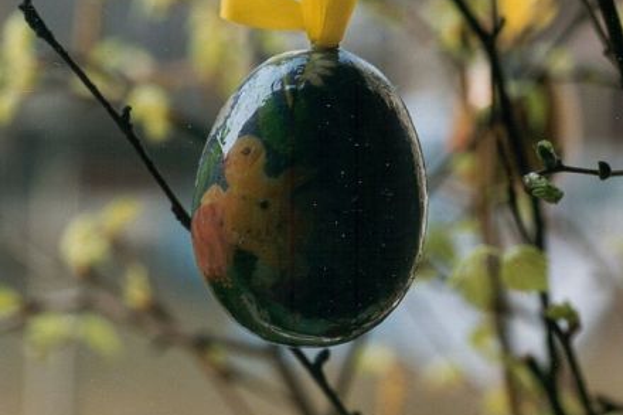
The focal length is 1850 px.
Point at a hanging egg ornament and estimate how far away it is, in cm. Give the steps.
Position in the image: (310, 200)
Edges: (299, 342), (322, 50)
Apparent size = sqrt((322 - 299)^2 + (342 - 50)^2) = 293 px
Real size ≈ 5.7 cm
Depth = focal length * real size / apparent size = 1850 * 5.7 / 293 = 36.0 cm
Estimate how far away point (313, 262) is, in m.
0.355
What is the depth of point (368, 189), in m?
0.361
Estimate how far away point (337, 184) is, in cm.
35.8
